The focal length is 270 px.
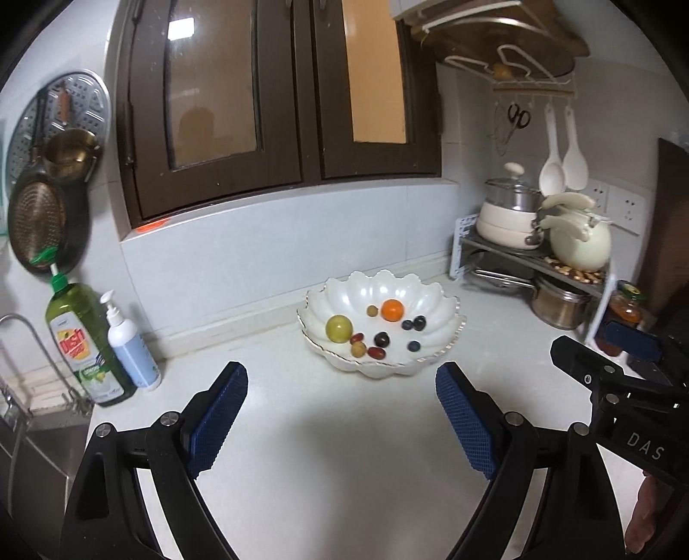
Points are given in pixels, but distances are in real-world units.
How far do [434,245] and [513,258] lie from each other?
0.735ft

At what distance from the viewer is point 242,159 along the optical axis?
1.423ft

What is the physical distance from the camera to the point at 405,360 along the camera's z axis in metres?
0.41

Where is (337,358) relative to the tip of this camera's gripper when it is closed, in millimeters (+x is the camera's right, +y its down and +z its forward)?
(-5, 53, 217)

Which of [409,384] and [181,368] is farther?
[181,368]

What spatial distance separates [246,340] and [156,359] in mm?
199

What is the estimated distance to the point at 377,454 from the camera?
0.909ft

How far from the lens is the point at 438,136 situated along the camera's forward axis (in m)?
0.59

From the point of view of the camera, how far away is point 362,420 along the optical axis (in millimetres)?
325

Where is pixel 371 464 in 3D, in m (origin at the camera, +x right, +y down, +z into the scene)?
(0.036, 0.203, 0.266)

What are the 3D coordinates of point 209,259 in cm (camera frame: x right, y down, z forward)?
(-23.2, -5.7, 42.2)

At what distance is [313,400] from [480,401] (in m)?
0.32

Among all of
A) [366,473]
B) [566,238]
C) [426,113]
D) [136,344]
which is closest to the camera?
[366,473]

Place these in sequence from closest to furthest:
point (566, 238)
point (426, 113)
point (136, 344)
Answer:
point (136, 344), point (566, 238), point (426, 113)

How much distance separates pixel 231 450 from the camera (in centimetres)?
28.1

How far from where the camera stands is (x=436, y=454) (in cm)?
26.6

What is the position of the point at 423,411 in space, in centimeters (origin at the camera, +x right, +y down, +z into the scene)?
(11.2, 16.3, 32.8)

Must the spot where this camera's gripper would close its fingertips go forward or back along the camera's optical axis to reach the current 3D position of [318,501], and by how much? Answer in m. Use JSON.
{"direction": "forward", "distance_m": 0.094}

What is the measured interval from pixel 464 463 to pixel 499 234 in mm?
459

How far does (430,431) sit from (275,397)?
0.23 metres

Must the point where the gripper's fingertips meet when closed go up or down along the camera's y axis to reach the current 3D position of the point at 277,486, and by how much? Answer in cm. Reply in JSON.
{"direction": "down", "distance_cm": 18.9}

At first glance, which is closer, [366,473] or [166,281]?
[366,473]

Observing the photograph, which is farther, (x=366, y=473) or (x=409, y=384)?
(x=409, y=384)

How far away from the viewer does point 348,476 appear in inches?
9.98

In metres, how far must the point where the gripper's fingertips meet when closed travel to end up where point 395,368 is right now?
0.23

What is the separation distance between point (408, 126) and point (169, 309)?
27.01 inches

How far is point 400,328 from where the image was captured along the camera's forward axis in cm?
48.1
